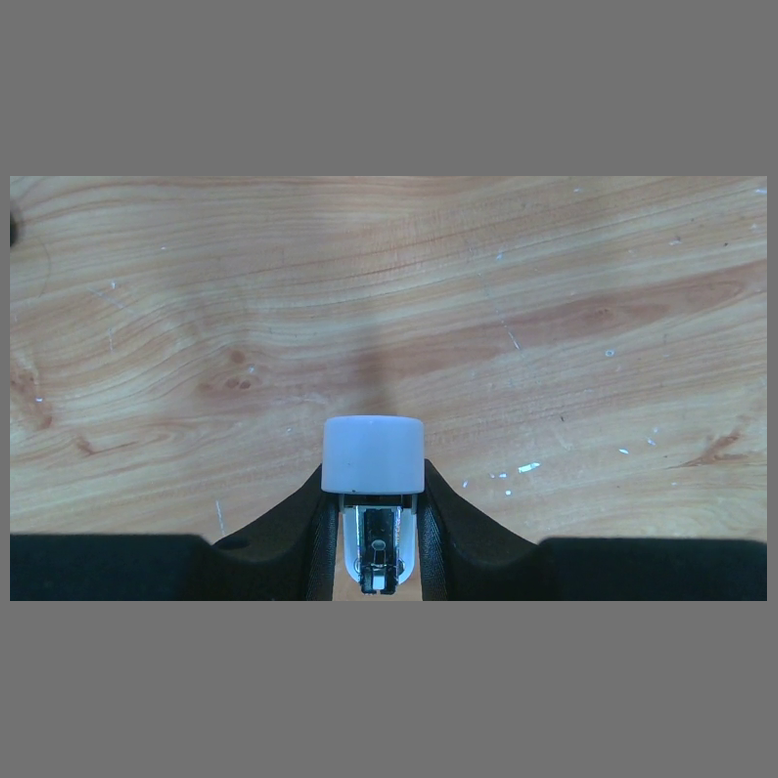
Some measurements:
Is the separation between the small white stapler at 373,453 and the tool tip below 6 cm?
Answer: yes
